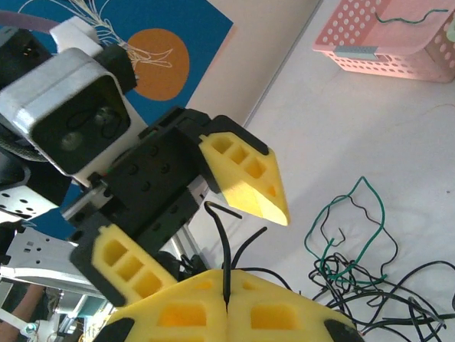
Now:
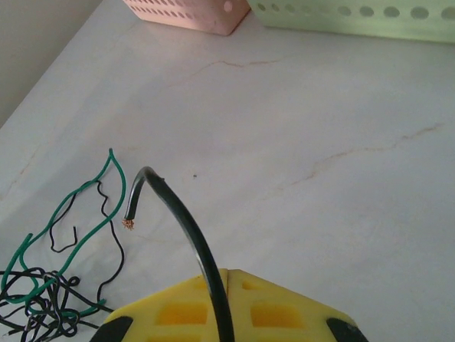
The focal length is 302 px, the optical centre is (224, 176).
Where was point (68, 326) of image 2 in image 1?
[360, 291]
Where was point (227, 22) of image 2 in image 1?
[450, 74]
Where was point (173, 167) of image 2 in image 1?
[424, 186]
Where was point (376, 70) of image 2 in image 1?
out of view
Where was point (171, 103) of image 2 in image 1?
[404, 139]
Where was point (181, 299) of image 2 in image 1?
on the gripper
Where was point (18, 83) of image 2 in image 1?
hidden
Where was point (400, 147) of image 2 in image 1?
out of view
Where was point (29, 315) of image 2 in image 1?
[333, 283]
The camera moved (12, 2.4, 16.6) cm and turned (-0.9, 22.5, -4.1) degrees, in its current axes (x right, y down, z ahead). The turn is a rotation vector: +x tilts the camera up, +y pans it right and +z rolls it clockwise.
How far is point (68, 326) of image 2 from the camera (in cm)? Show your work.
Match in image 1: (360, 291)
Lens distortion: small
Without the rotation = (360, 291) rotated by (0.9, -22.5, 4.1) degrees = (226, 281)
Parallax in x = 226 - 68 = 158 px
Pixels from centre = 226 - 224 = 2 px
Depth = (focal length * move right - pixels from centre * move ahead) / parallax = (302 * 12 - 2 * 16.6) / 158 = (3624 - 33.2) / 158 = 3590.8 / 158 = 22.7 cm
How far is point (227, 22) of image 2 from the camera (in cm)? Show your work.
Match in image 1: (450, 74)
Lens distortion: small
Without the rotation = (450, 74) rotated by (0.9, -22.5, 4.1) degrees = (307, 97)
Parallax in x = 307 - 227 = 80 px
Pixels from centre = 307 - 224 = 83 px
Depth = (focal length * move right - pixels from centre * move ahead) / parallax = (302 * 12 - 83 * 16.6) / 80 = (3624 - 1377.8) / 80 = 2246.2 / 80 = 28.1 cm
